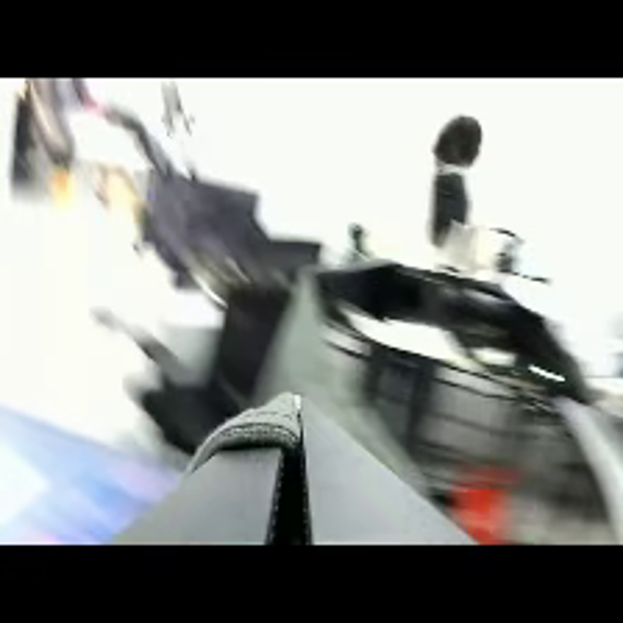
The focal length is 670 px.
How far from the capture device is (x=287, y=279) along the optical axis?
6.363 ft

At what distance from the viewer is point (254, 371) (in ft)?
6.602
